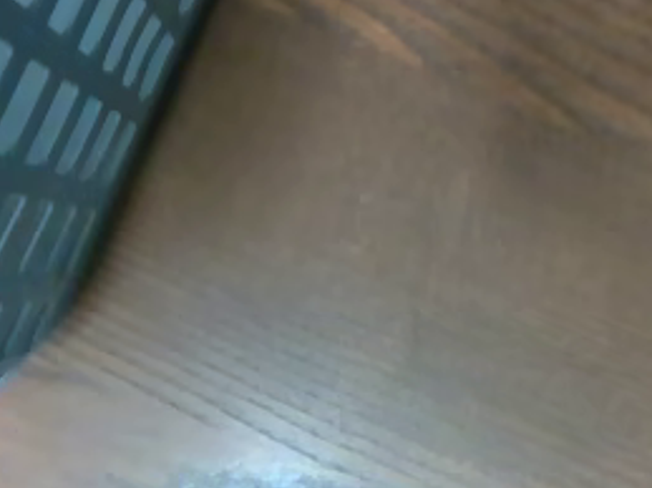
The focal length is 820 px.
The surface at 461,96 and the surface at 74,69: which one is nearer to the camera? the surface at 74,69
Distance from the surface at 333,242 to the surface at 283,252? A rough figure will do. around 22 mm
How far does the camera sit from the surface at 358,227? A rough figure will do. around 368 mm
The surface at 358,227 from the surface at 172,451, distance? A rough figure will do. around 126 mm
